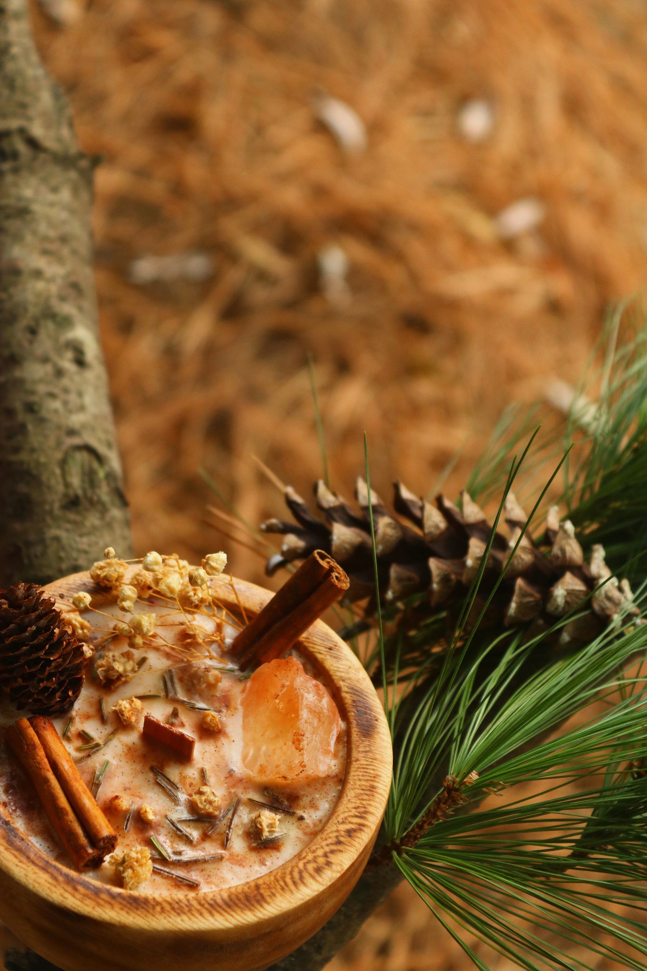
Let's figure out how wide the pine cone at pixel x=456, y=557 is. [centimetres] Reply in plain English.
From the image, the width of the pine cone at pixel x=456, y=557 is estimated at 4.4 centimetres.
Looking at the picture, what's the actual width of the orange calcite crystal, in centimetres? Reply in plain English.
Side to side, the width of the orange calcite crystal is about 3.8 centimetres.
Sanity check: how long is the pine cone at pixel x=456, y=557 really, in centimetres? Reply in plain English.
The overall length of the pine cone at pixel x=456, y=557 works out to 13.1 centimetres.
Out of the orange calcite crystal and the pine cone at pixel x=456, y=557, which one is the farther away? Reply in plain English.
Of the two, the orange calcite crystal and the pine cone at pixel x=456, y=557, the farther is the pine cone.
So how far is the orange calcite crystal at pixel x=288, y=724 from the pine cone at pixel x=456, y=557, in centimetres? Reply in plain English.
The pine cone at pixel x=456, y=557 lies at a distance from the orange calcite crystal at pixel x=288, y=724 of about 10.0 centimetres.
